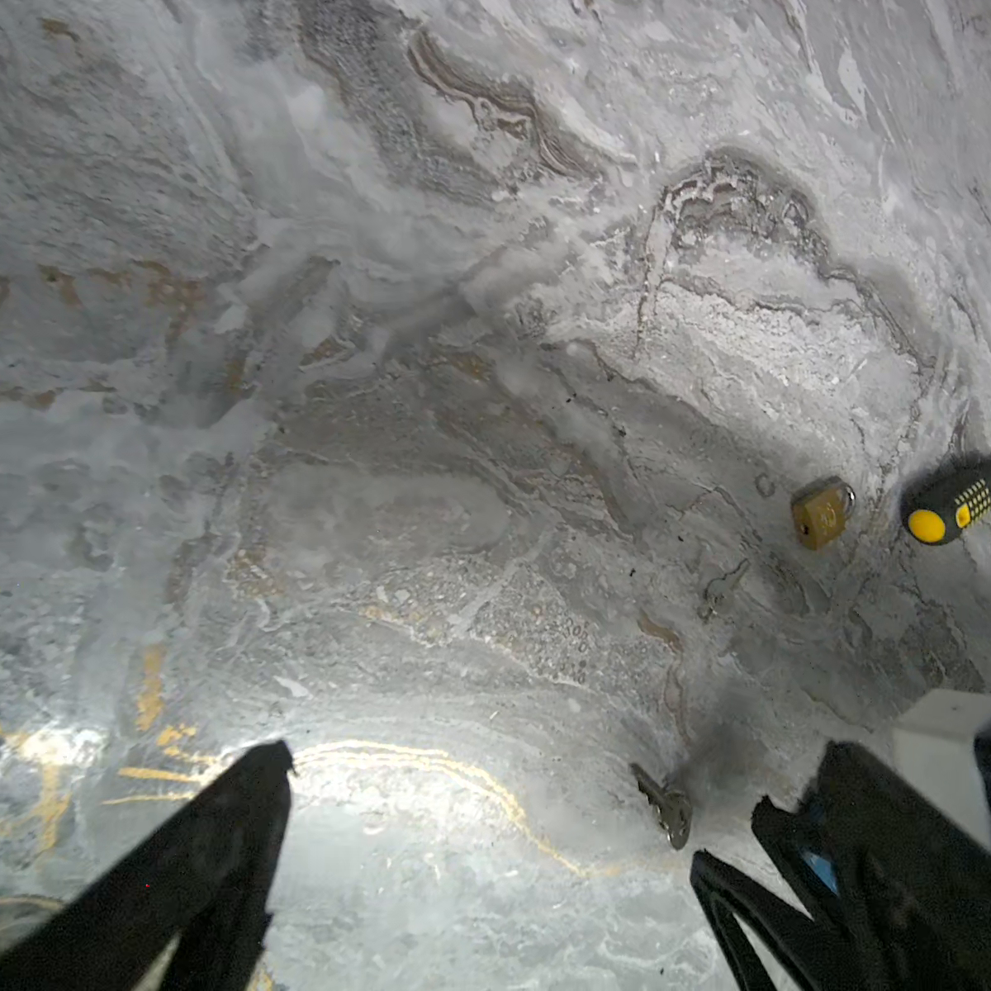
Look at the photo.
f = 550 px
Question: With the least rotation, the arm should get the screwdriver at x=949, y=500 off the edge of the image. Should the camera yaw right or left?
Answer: Left

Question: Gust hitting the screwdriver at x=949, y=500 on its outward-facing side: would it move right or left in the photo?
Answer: Left

